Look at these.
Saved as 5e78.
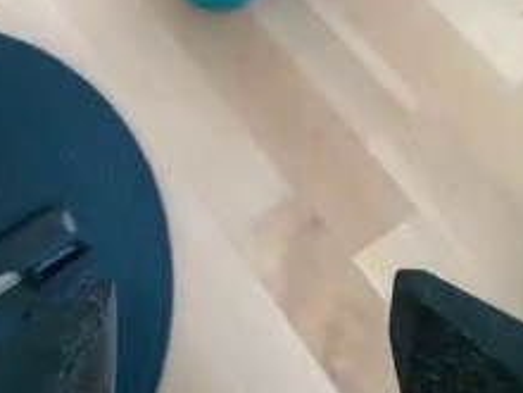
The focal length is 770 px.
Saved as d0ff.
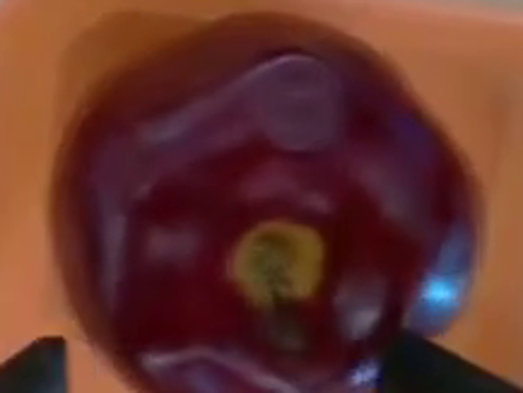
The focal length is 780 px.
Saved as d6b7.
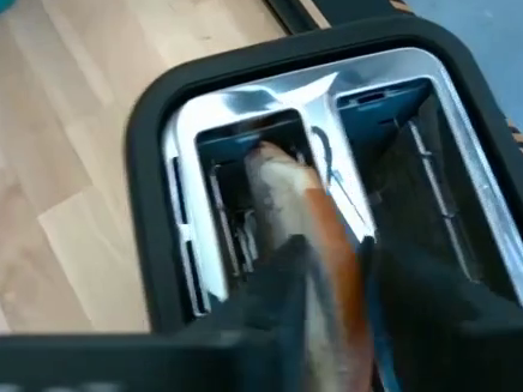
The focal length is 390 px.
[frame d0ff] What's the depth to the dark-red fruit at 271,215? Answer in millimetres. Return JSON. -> {"value_mm": 110}
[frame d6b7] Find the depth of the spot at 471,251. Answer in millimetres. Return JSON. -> {"value_mm": 121}
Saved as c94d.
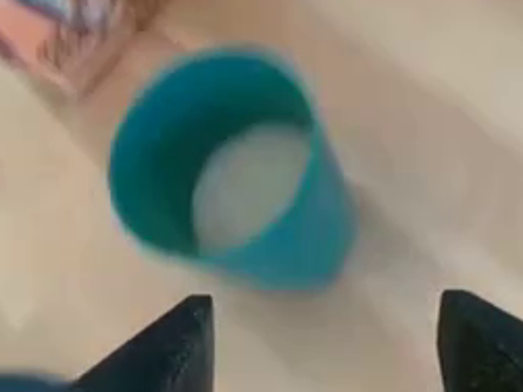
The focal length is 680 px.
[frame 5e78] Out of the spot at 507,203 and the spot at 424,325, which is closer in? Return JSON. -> {"value": "spot at 424,325"}
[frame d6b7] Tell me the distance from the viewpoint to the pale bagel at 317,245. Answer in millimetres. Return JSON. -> {"value_mm": 106}
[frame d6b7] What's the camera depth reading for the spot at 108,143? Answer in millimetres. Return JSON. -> {"value_mm": 316}
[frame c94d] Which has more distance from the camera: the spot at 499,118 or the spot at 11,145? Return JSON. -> {"value": "spot at 11,145"}
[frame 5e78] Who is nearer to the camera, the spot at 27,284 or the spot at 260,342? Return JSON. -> {"value": "spot at 27,284"}
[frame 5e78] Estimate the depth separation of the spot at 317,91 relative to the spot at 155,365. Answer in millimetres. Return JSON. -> {"value_mm": 71}
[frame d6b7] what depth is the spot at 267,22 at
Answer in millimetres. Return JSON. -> {"value_mm": 333}
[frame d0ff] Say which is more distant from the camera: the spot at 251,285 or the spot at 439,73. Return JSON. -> {"value": "spot at 439,73"}
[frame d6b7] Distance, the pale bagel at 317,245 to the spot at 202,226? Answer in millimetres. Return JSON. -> {"value_mm": 35}
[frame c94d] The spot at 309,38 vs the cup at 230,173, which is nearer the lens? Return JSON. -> {"value": "cup at 230,173"}
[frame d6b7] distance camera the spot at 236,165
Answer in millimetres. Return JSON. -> {"value_mm": 136}
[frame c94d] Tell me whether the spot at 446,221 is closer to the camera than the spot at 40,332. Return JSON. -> {"value": true}
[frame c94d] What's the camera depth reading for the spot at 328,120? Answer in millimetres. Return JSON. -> {"value_mm": 339}
